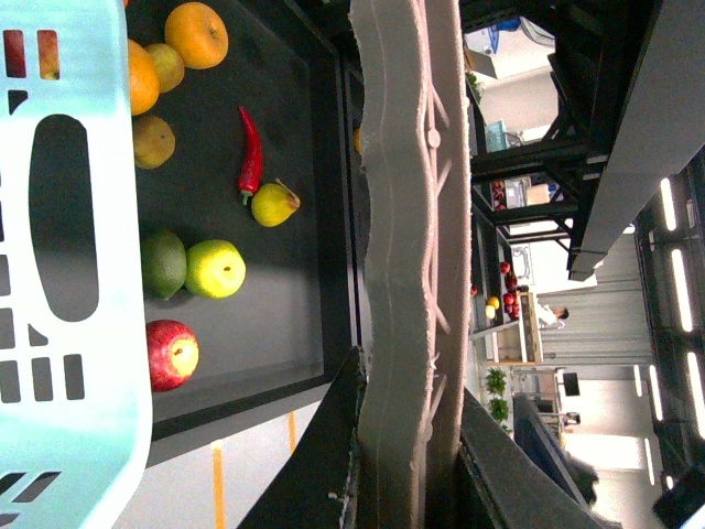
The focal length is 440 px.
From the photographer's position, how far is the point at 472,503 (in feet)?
0.212

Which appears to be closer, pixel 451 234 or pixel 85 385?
pixel 451 234

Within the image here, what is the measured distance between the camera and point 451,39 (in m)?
0.069

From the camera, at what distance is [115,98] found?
0.224 m

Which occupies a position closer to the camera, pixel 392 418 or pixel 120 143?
pixel 392 418

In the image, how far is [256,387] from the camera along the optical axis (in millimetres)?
689

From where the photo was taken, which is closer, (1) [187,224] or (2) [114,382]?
(2) [114,382]

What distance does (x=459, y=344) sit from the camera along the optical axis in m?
0.069

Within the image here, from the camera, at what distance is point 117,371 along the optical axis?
0.775ft

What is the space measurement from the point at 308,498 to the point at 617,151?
0.678 meters

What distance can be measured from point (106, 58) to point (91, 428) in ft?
0.625

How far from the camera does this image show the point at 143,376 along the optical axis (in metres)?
0.243

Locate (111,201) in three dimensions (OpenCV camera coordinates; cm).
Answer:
(-12.5, -3.5, 22.7)

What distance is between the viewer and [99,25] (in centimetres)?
22.5

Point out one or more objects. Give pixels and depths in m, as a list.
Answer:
- pale turquoise basket (116, 332): 0.237 m

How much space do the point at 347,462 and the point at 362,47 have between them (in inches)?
2.56

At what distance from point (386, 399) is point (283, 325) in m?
0.727

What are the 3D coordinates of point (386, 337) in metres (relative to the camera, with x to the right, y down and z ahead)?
(0.005, 0.011, 0.068)
